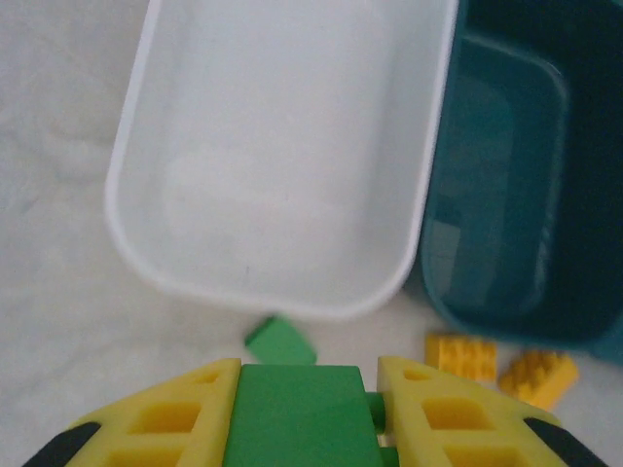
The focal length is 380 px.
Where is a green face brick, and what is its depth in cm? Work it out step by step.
Pixel: (299, 415)
Endpoints: (232, 415), (371, 415)
Span in pixels = 371 - 232 = 139 px
Physical span ≈ 2.5 cm
Depth = focal length * physical span / span in pixels = 380 * 2.5 / 139 = 6.8 cm
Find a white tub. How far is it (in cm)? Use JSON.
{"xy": [267, 184], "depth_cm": 25.9}
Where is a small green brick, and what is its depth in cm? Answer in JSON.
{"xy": [275, 342], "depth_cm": 24.4}
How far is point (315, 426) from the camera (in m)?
0.067
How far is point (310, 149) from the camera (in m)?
0.266
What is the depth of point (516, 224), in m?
0.307
